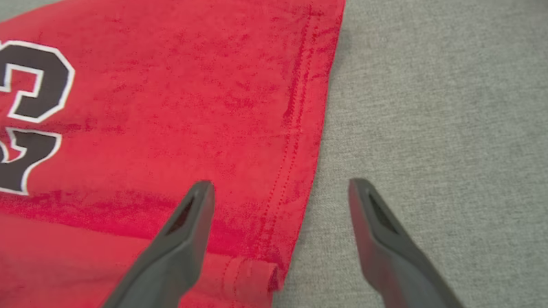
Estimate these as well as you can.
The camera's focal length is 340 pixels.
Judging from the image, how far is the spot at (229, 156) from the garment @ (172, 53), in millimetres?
66
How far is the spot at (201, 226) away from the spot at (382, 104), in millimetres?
127
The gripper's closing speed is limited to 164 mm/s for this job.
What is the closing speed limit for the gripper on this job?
The gripper's closing speed limit is 164 mm/s.
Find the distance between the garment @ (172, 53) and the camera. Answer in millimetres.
186
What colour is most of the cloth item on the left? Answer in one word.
Red
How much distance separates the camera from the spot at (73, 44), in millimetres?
184
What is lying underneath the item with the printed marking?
A grey fabric-like surface is underneath it.
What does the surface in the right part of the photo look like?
It is a plain, grey, woven-looking fabric surface.
